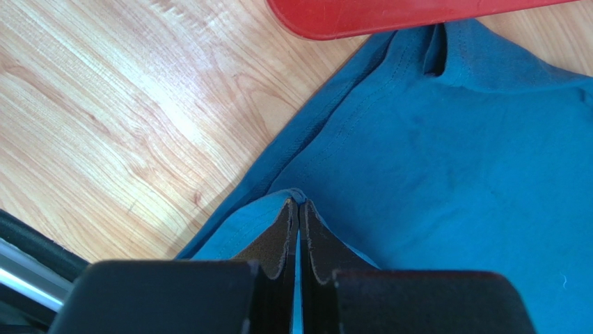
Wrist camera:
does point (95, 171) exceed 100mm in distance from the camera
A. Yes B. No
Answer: A
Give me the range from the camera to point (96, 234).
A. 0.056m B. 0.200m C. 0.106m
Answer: B
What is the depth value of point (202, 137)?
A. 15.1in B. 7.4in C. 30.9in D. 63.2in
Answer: B
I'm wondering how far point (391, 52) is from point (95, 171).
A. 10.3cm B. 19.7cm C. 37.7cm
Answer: B
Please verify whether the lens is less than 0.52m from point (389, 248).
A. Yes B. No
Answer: A
